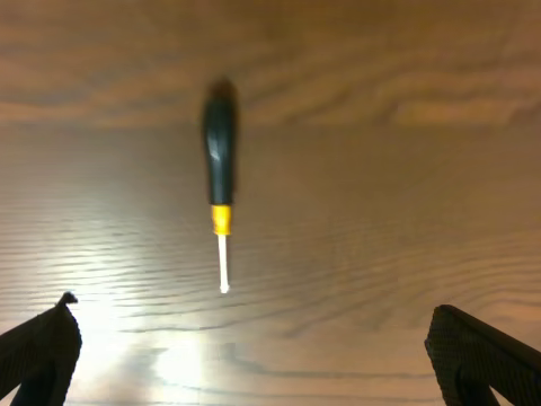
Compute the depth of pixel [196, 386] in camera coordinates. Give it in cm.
31.2 centimetres.
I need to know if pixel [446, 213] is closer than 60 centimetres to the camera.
Yes.
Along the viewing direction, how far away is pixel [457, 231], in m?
0.314 metres.
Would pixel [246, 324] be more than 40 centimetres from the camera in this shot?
No.
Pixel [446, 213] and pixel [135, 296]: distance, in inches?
10.3 inches.
